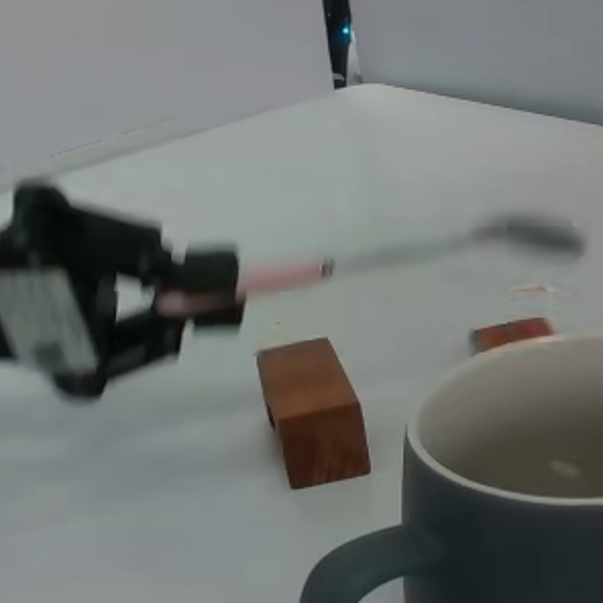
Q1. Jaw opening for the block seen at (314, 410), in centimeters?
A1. 3.0 cm.

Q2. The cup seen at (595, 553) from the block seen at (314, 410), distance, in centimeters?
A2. 18.0 cm.

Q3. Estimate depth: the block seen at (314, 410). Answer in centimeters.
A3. 42.3 cm.

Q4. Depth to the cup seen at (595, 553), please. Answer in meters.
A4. 0.248 m.

